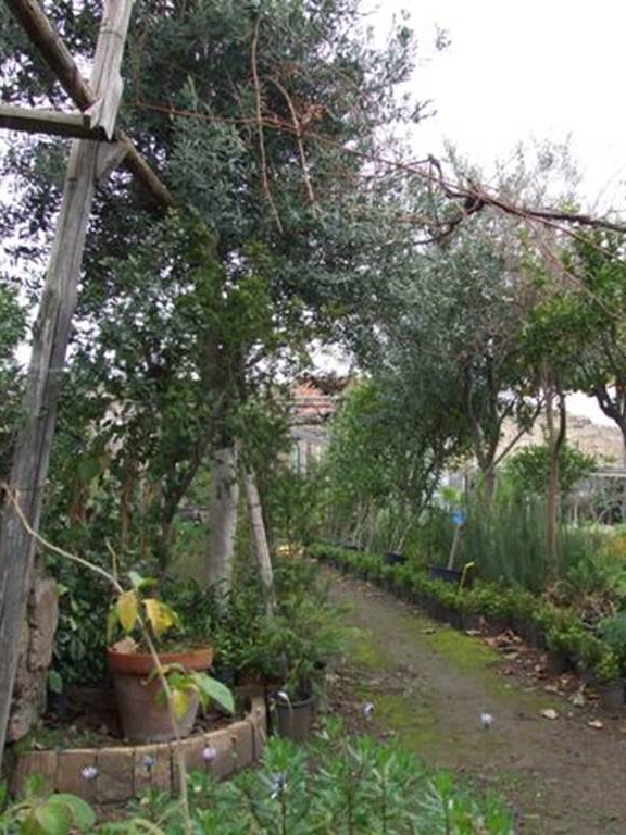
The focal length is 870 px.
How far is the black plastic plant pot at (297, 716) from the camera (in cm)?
433.2
